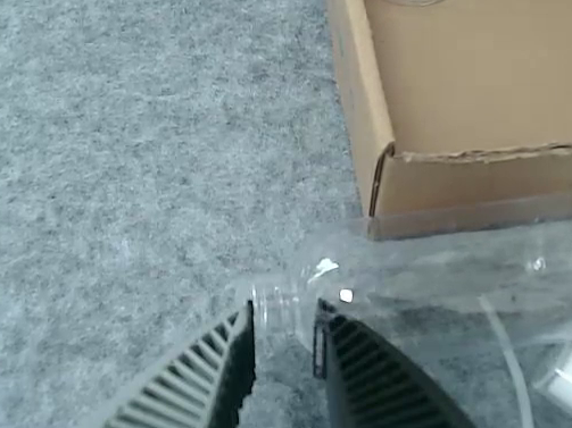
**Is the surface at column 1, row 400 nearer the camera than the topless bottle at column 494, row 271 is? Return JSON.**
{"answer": false}

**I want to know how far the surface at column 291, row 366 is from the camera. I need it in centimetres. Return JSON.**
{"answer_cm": 16.9}

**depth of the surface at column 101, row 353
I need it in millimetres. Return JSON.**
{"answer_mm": 175}

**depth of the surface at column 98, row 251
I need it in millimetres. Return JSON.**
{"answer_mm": 192}

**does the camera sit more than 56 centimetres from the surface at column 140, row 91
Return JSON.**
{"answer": false}

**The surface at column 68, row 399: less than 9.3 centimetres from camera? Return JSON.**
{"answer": false}

